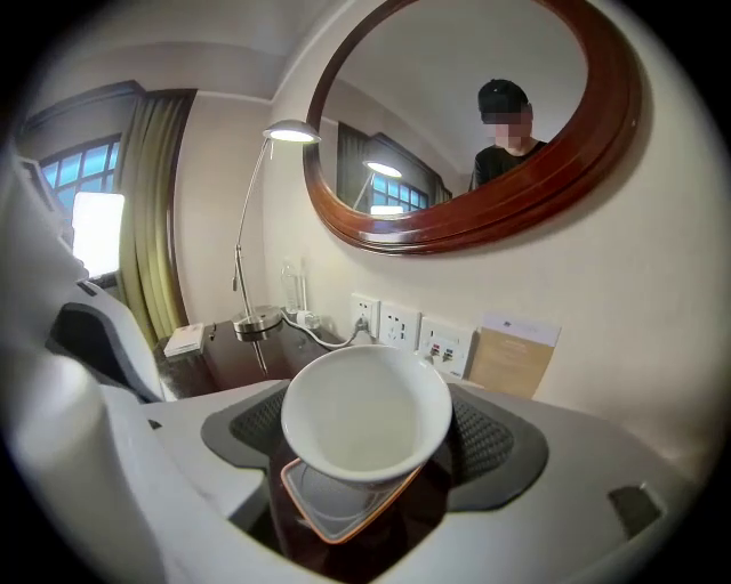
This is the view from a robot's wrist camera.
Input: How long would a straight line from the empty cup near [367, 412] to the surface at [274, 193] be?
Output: Estimated: 1.095 metres.
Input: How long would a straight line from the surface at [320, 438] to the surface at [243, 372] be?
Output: Estimated: 0.365 metres.
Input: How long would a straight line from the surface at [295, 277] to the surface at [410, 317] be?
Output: Estimated: 0.507 metres.
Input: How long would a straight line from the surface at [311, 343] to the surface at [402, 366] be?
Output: Estimated: 0.404 metres.
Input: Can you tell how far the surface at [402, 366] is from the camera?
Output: It's roughly 0.106 metres from the lens.
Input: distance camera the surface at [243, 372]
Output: 0.320 metres from the camera.
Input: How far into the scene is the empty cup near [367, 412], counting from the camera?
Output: I'd estimate 0.095 metres.
